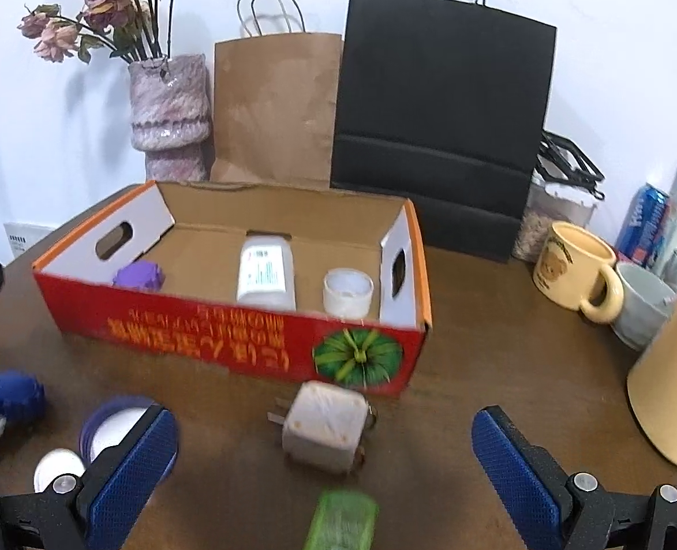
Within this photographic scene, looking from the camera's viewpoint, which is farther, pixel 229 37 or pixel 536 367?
pixel 229 37

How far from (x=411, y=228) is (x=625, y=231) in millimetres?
450

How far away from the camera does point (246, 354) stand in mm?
236

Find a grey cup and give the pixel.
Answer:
(640, 305)

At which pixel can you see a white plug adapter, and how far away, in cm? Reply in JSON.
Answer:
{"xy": [324, 425], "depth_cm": 18.5}

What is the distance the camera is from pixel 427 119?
384 millimetres

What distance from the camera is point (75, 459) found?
5.89 inches

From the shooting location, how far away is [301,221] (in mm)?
422

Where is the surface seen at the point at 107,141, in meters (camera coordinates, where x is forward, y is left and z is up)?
(0.603, 0.489, 0.299)

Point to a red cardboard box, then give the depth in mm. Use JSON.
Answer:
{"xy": [238, 336], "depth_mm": 226}

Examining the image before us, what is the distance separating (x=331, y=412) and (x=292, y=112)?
0.405 m

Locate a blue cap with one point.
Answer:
(16, 396)

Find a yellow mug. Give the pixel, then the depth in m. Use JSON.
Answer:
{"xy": [576, 272], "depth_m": 0.344}

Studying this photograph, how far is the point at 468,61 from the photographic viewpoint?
0.336 m

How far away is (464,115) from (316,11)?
27.8cm

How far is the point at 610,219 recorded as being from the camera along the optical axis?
0.476 meters

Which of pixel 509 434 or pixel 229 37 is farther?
pixel 229 37

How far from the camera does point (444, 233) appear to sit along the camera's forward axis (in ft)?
1.464

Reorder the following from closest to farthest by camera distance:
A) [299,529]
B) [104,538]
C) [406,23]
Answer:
[104,538], [299,529], [406,23]

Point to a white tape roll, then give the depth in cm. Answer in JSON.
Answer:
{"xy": [347, 291], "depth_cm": 32.4}

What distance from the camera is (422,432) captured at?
0.220m

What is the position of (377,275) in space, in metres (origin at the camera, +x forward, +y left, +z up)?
(0.380, -0.042, 0.000)

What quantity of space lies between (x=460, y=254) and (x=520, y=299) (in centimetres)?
10.6
